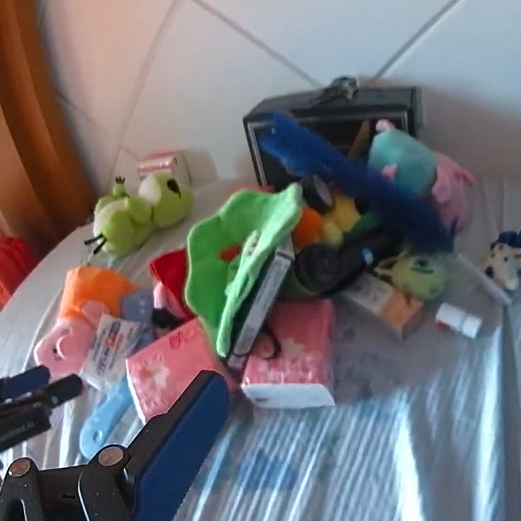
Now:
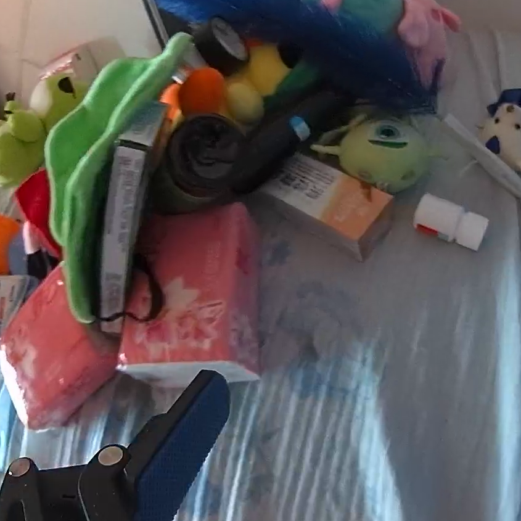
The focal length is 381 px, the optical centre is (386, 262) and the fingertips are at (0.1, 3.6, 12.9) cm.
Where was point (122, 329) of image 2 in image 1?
[244, 364]
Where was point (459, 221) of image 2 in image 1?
[464, 320]
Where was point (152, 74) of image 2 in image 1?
[293, 214]
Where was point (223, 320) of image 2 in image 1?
[320, 363]
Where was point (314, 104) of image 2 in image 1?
[376, 241]
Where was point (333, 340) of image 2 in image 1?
[381, 386]
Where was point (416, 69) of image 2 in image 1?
[441, 220]
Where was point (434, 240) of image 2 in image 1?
[447, 332]
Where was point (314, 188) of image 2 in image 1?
[375, 295]
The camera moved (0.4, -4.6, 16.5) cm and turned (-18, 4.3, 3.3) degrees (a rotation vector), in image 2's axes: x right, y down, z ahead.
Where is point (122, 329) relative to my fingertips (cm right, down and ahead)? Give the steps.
In image 1: (244, 364)
Lens distortion: too large to triangulate
Depth by eye ≈ 20.0 cm
Right of the camera ≈ -17.0 cm
Down from the camera ≈ 4.3 cm
Offset = (right, down, depth) - fingertips = (-17.0, 4.3, 20.0) - (0.1, 3.6, 12.9) = (-17.1, 0.7, 7.1) cm
Between the fingers? no
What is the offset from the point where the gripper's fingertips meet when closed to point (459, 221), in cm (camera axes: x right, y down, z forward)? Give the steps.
In image 1: (464, 320)
Lens distortion: too large to triangulate
Depth by eye ≈ 26.3 cm
Right of the camera = (x - centre x) × depth / focal length = (459 - 386) × 26.3 / 381 = 5.0 cm
Down from the camera = (y - centre y) × depth / focal length = (221 - 262) × 26.3 / 381 = -2.8 cm
Offset = (right, down, depth) - fingertips = (5.0, -2.8, 26.3) - (0.1, 3.6, 12.9) = (4.9, -6.4, 13.4) cm
Between the fingers? no
